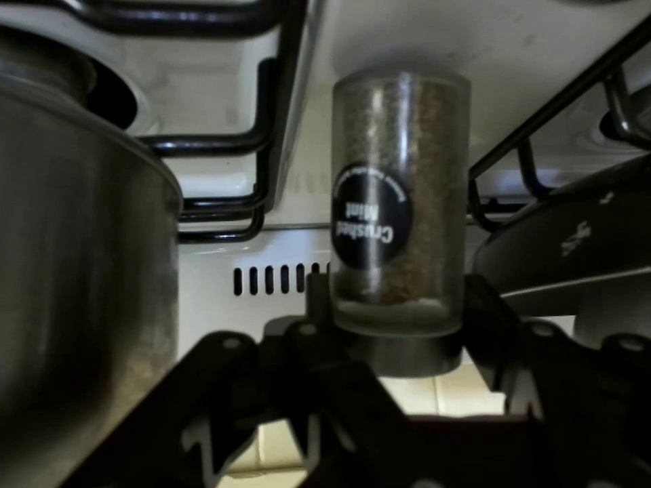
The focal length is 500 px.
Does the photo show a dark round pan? yes
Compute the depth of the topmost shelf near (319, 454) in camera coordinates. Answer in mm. not in this picture
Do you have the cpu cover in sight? no
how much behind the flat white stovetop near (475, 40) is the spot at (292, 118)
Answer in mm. 40
